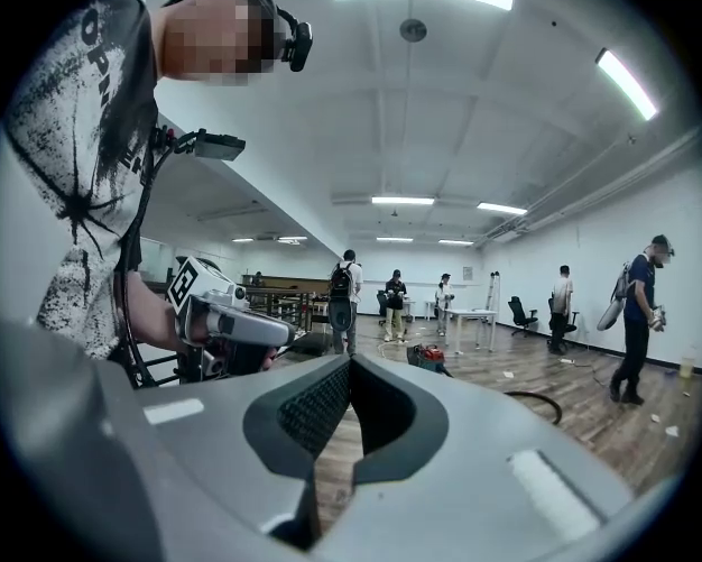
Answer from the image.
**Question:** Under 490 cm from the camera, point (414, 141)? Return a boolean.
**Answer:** True

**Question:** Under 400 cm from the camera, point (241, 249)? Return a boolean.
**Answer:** False

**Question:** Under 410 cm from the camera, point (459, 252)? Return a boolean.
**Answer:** False

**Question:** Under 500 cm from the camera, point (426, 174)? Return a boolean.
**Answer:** True

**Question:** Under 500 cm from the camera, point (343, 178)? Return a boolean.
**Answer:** True

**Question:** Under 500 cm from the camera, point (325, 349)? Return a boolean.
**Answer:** True

